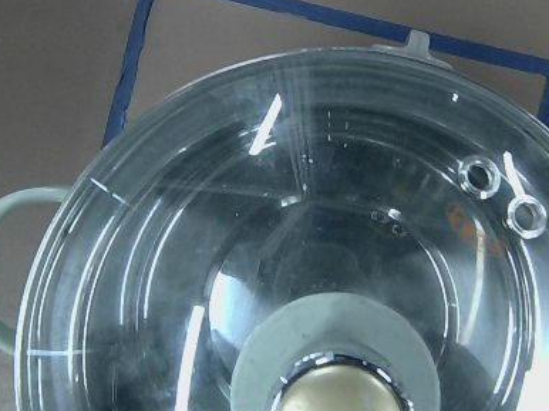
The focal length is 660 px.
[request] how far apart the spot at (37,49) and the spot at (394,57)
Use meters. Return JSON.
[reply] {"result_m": 0.239}
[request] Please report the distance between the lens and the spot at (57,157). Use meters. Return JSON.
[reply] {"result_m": 0.393}
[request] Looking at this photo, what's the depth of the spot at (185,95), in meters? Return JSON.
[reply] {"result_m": 0.249}
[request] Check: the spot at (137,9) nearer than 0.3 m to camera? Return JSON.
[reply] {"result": false}
